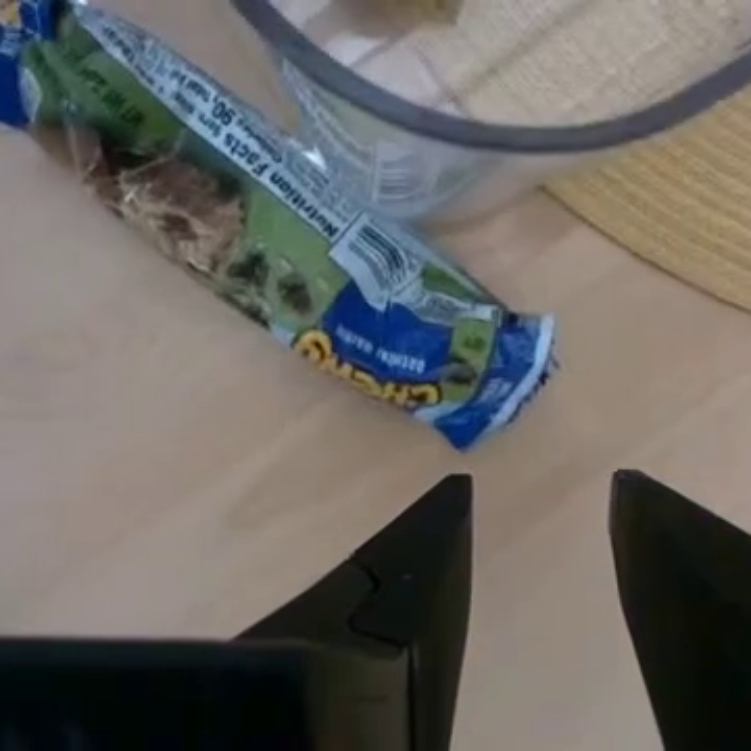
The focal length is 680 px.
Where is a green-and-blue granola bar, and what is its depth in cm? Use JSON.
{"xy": [268, 249], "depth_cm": 14.4}
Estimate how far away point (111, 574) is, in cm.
16.1
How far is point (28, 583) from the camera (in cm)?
15.8
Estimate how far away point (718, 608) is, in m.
0.065
